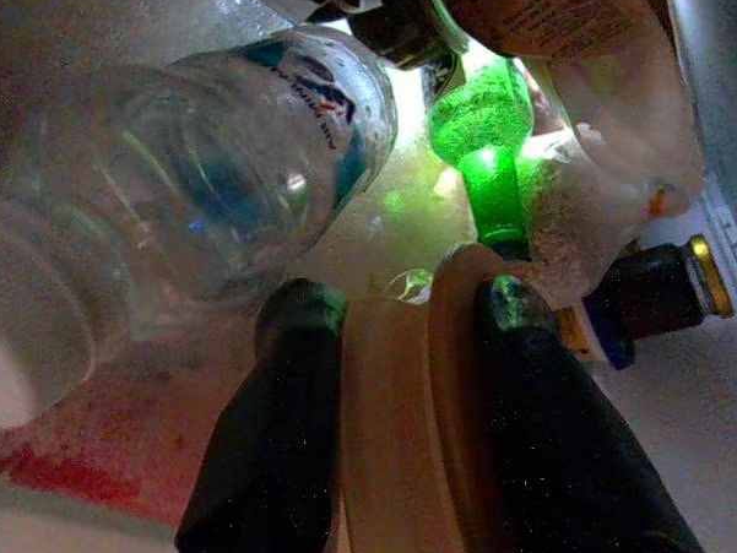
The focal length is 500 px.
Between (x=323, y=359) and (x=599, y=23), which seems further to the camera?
(x=599, y=23)

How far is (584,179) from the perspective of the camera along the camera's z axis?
293 mm

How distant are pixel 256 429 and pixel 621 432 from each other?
46mm

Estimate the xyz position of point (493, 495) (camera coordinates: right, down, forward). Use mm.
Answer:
(17, 31, 68)

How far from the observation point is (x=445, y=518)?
0.066 meters

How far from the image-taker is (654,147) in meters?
0.282

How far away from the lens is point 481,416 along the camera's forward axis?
0.076m

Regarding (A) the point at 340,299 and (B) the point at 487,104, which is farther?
(B) the point at 487,104

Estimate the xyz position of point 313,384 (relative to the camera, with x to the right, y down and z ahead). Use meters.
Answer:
(-0.008, 0.015, 0.071)

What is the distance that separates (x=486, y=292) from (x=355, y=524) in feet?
0.144

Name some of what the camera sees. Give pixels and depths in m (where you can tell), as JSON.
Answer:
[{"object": "gold cap", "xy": [710, 276], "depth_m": 0.370}, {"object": "green bottle", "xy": [488, 172], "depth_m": 0.297}, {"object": "clear water bottle", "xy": [207, 184]}]

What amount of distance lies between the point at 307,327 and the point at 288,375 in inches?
0.50

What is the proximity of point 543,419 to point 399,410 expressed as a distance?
22 millimetres

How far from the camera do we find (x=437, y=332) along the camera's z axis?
0.260 feet

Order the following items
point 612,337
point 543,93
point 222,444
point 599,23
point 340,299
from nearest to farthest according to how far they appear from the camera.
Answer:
point 222,444, point 340,299, point 599,23, point 543,93, point 612,337

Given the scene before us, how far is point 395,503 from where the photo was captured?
0.230 feet

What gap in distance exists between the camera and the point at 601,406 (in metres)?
0.064

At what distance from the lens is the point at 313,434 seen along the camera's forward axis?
0.065 m
